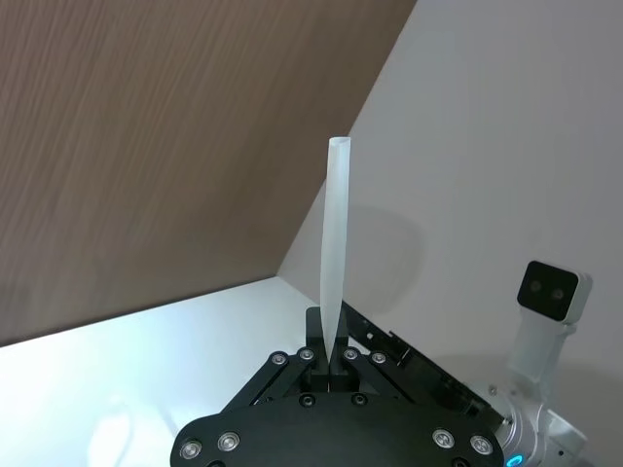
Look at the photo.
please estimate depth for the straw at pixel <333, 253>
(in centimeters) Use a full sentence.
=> The camera is separated from the straw at pixel <333, 253> by 16.5 centimeters.
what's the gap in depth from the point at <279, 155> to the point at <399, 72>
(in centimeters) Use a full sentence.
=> The depth of the point at <399, 72> exceeds that of the point at <279, 155> by 11.1 centimeters.
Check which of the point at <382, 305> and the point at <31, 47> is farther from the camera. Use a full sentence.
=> Looking at the point at <382, 305> and the point at <31, 47>, the one further back is the point at <382, 305>.
